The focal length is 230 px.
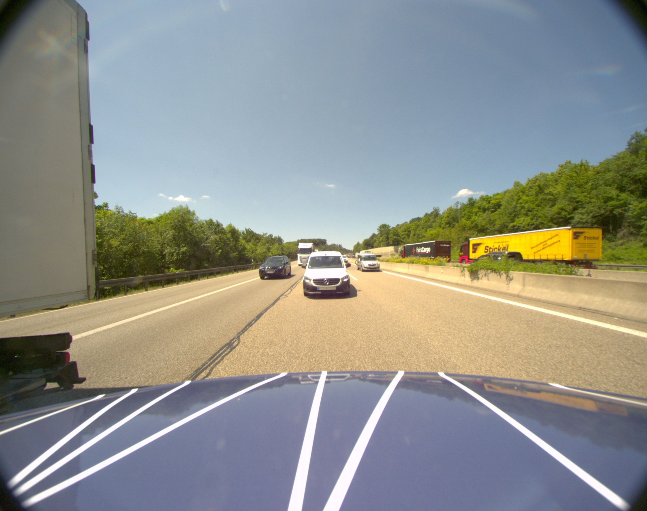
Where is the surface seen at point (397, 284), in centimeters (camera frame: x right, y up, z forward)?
(407, -148, 1280)

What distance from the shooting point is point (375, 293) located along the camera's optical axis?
9821 millimetres

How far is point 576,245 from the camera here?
19.3m

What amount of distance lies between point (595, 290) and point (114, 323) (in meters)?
12.5

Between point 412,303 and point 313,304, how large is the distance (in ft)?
11.2

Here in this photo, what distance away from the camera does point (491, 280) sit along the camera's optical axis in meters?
9.07

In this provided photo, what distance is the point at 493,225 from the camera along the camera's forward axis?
47154mm

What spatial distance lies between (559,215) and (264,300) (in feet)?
140

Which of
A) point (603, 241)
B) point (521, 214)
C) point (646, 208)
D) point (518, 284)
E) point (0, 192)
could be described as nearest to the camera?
point (0, 192)

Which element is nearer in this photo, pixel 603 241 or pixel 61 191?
pixel 61 191

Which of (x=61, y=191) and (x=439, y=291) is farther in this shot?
(x=439, y=291)

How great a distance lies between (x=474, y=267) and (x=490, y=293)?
1.50 metres

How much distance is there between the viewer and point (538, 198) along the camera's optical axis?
1509 inches

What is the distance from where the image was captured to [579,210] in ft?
100

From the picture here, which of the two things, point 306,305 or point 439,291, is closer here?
point 306,305

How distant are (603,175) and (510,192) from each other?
25.1 meters

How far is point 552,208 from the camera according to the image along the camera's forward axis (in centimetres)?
3348

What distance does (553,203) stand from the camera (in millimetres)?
33943

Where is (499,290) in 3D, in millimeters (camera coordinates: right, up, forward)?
(6567, -1206, 8530)

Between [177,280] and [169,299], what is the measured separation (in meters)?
6.27

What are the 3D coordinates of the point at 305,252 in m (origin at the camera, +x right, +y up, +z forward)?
(-3.49, 0.90, 40.40)

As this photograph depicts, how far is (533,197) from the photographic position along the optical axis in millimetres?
39309

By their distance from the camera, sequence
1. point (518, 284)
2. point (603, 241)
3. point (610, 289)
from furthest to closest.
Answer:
point (603, 241), point (518, 284), point (610, 289)
